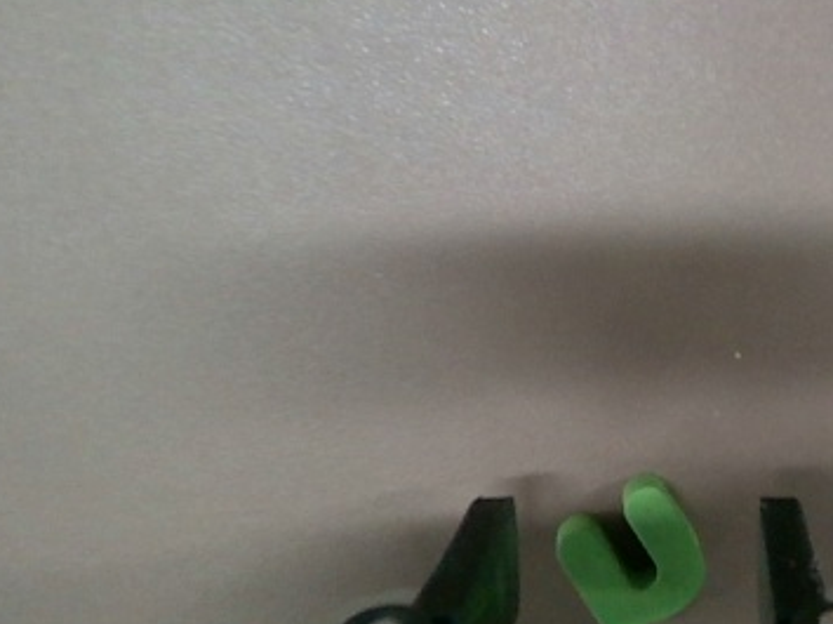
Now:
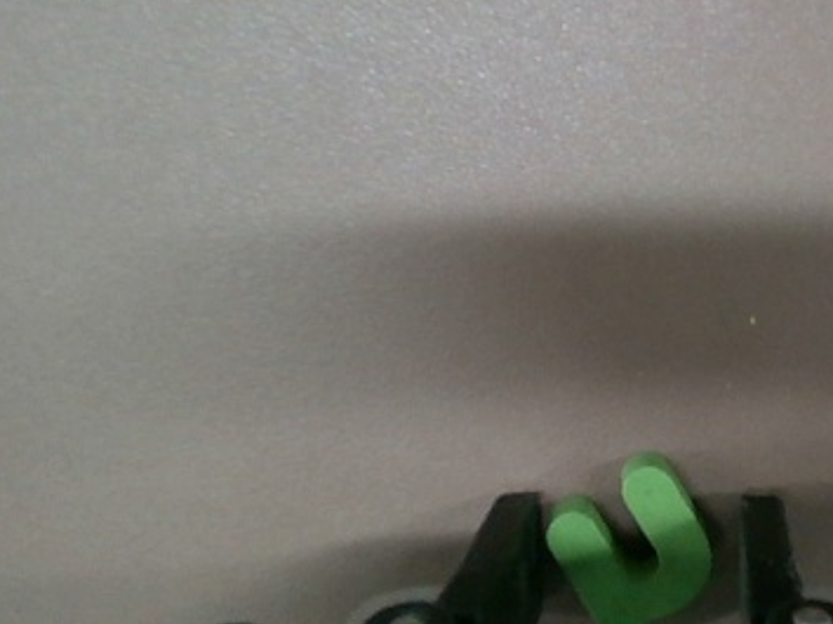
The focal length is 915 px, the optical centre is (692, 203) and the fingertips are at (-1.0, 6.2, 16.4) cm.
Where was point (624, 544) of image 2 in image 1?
[625, 555]
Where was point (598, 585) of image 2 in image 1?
[602, 593]
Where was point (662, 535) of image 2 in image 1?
[660, 547]
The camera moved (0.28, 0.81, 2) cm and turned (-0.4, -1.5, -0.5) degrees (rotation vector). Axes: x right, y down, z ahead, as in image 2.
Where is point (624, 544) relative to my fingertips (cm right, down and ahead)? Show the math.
In image 1: (625, 555)
Lens distortion: small
Without the rotation = (625, 555) rotated by (0.4, 1.5, 0.5) degrees = (646, 547)
Parallax in x = 646 - 624 = 22 px
Pixels from centre = 646 - 692 = -46 px
Depth = (focal length * move right - pixels from centre * move ahead) / parallax = (915 * 0.28 - (-46) * 2) / 22 = (256.2 - (-92)) / 22 = 348.2 / 22 = 15.8 cm
Right of the camera = (x - centre x) * depth / focal length = (624 - 692) * 15.8 / 915 = -1.2 cm
Down from the camera = (y - centre y) * depth / focal length = (544 - 203) * 15.8 / 915 = 5.9 cm
Offset = (right, down, depth) - fingertips = (-1.2, 5.9, 15.8) - (-1.0, 6.2, 16.4) = (-0.2, -0.3, -0.6) cm
Would the fingertips close on that exact spot? yes
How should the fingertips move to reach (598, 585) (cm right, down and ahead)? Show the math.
In image 1: (602, 593)
Lens distortion: small
Without the rotation = (602, 593) rotated by (0.4, 1.5, 0.5) degrees = (623, 584)
Parallax in x = 623 - 598 = 25 px
Pixels from centre = 623 - 692 = -69 px
Depth = (focal length * move right - pixels from centre * move ahead) / parallax = (915 * 0.28 - (-69) * 2) / 25 = (256.2 - (-138)) / 25 = 394.2 / 25 = 15.8 cm
Right of the camera = (x - centre x) * depth / focal length = (598 - 692) * 15.8 / 915 = -1.6 cm
Down from the camera = (y - centre y) * depth / focal length = (585 - 203) * 15.8 / 915 = 6.6 cm
Offset = (right, down, depth) - fingertips = (-1.6, 6.6, 15.8) - (-1.0, 6.2, 16.4) = (-0.6, 0.4, -0.6) cm
Would the fingertips close on that exact spot? yes
